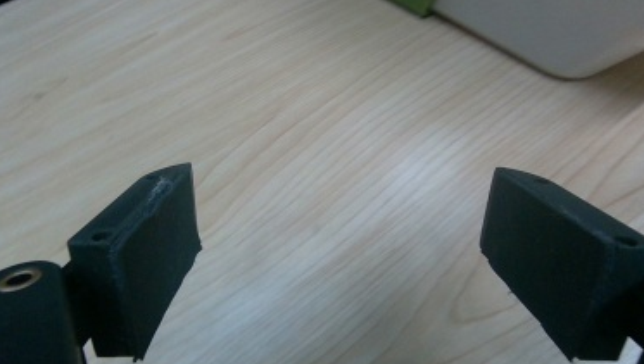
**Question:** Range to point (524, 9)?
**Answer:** roughly 17.9 centimeters

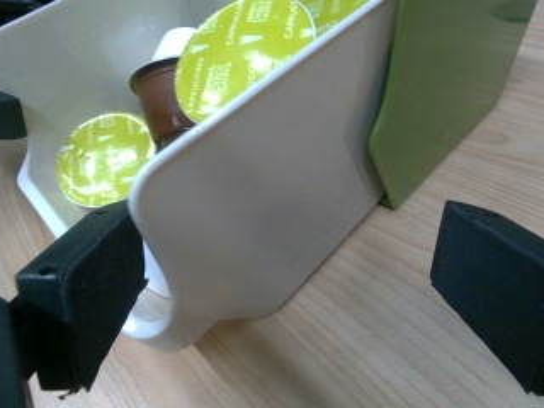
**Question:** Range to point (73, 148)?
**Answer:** roughly 18.0 centimeters

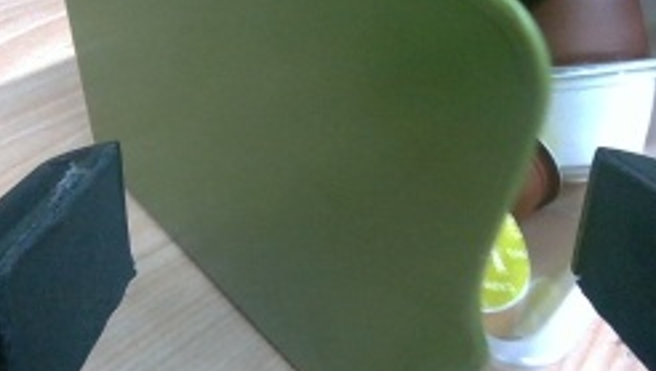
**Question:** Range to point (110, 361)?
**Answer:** roughly 16.2 centimeters

